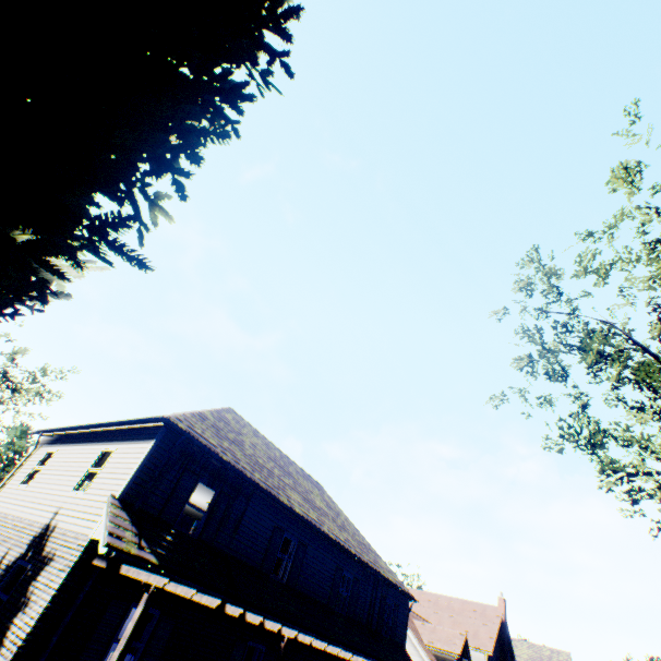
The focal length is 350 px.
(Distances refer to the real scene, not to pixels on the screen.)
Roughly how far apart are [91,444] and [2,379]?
1714 inches

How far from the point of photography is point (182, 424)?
38.8 ft

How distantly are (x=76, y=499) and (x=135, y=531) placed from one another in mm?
3132

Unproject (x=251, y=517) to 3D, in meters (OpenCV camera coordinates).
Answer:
(-3.04, 7.20, 13.47)

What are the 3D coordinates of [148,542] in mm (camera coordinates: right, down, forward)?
(-4944, 5788, 9603)

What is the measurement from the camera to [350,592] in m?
17.4

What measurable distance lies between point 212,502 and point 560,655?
58092 millimetres

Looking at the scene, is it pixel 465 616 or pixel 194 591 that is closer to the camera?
pixel 194 591

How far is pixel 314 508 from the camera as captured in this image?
710 inches

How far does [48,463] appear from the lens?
14371 millimetres

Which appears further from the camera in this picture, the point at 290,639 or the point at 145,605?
the point at 290,639

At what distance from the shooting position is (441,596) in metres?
39.9

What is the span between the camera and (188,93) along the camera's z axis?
7.66ft

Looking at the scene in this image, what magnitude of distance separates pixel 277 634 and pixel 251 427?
38.2 ft

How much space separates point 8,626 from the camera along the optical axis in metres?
8.51

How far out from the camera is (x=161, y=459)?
439 inches

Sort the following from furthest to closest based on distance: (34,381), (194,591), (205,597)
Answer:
(34,381) > (205,597) > (194,591)

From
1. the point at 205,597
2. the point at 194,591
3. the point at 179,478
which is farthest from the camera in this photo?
the point at 179,478

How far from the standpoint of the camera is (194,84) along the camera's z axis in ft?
7.40

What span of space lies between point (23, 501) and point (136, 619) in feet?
31.6

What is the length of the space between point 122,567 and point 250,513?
5687mm

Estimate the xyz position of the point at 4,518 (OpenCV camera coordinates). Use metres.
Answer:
(-11.76, 6.81, 12.83)

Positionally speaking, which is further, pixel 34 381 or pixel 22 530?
pixel 34 381
